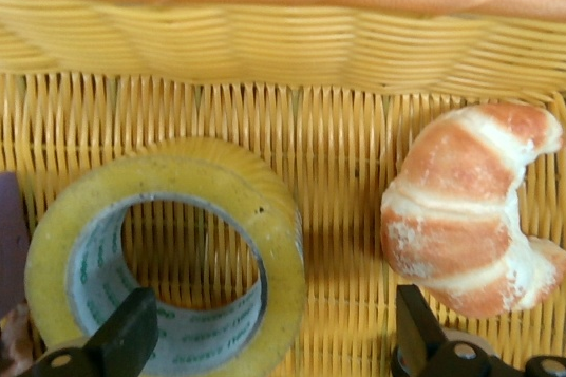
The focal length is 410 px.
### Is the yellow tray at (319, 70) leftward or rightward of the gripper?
Confirmed: right.

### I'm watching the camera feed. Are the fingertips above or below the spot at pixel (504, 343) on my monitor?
In the shot, the fingertips are above the spot at pixel (504, 343).

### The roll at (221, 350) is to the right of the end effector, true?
no

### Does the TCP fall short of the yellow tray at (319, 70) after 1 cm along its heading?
yes

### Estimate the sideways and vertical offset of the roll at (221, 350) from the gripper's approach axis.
In the tool frame, pointing the fingers straight at the roll at (221, 350) calls for a shift of 2.6 cm left and 3.3 cm down.

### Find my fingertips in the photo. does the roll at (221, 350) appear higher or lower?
In the photo, the roll at (221, 350) appears lower than the fingertips.

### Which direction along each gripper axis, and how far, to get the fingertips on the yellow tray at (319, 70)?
Shift 1.8 cm right, 8.9 cm up and 2.4 cm forward.

